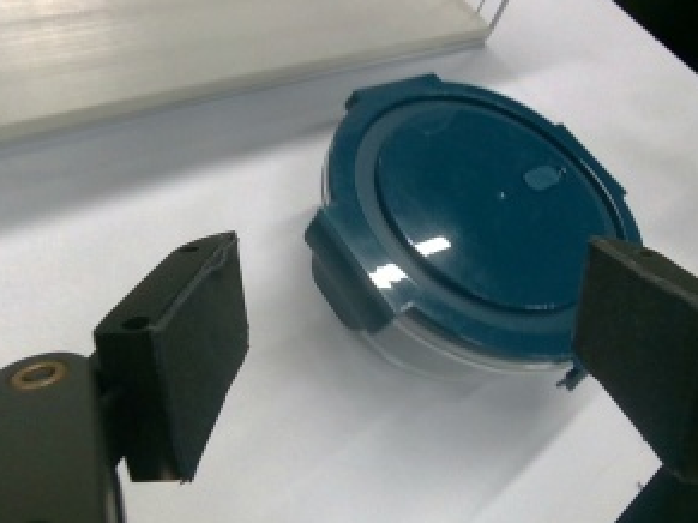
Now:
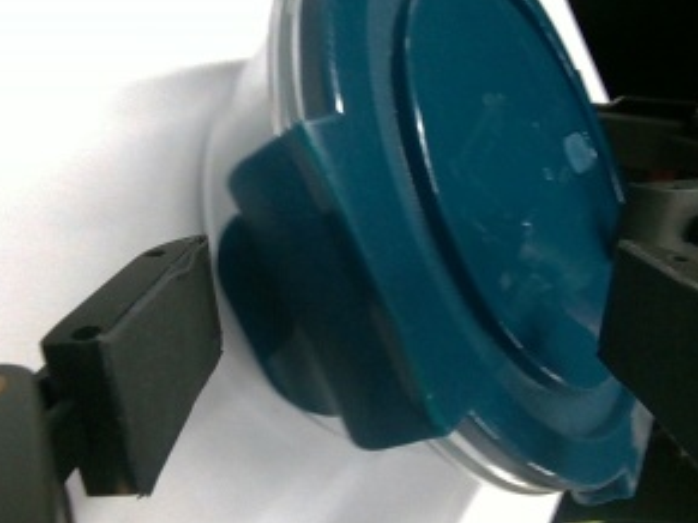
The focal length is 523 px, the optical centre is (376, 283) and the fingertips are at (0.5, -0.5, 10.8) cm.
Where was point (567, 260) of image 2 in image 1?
[515, 242]
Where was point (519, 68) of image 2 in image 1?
[479, 148]
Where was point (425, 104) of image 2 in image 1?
[395, 186]
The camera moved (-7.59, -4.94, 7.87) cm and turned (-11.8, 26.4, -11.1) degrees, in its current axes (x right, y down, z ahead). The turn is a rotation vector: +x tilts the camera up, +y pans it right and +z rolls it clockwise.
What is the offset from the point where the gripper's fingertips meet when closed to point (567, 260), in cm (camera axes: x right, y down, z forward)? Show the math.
Match in image 1: (515, 242)
Lens distortion: small
Without the rotation = (515, 242) rotated by (11.8, -26.4, 11.1) degrees = (287, 135)
Shift in x = 287 - 567 = -280 px
Pixels from centre = 287 - 376 = -89 px
Depth = (focal length * move right - pixels from centre * move ahead) / shift = (523 * (-7.59) - (-89) * 7.87) / (-280) = (-3969.57 - (-700.43)) / (-280) = -3269.14 / (-280) = 11.7 cm
Right of the camera = (x - centre x) * depth / focal length = (567 - 376) * 11.7 / 523 = 4.3 cm
Down from the camera = (y - centre y) * depth / focal length = (260 - 283) * 11.7 / 523 = -0.5 cm
Offset = (right, down, depth) - fingertips = (4.3, -0.5, 11.7) - (0.5, -0.5, 10.8) = (3.8, 0.0, 0.9) cm
Between the fingers? maybe
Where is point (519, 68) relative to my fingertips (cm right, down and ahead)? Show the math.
Match in image 1: (479, 148)
Lens distortion: small
Without the rotation = (479, 148) rotated by (11.8, -26.4, 11.1) degrees = (271, 23)
Shift in x = 271 - 519 = -248 px
Pixels from centre = 271 - 376 = -105 px
Depth = (focal length * move right - pixels from centre * move ahead) / shift = (523 * (-7.59) - (-105) * 7.87) / (-248) = (-3969.57 - (-826.35)) / (-248) = -3143.22 / (-248) = 12.7 cm
Right of the camera = (x - centre x) * depth / focal length = (519 - 376) * 12.7 / 523 = 3.5 cm
Down from the camera = (y - centre y) * depth / focal length = (68 - 283) * 12.7 / 523 = -5.2 cm
Offset = (right, down, depth) - fingertips = (3.5, -5.2, 12.7) - (0.5, -0.5, 10.8) = (3.0, -4.7, 1.9) cm
Between the fingers? no
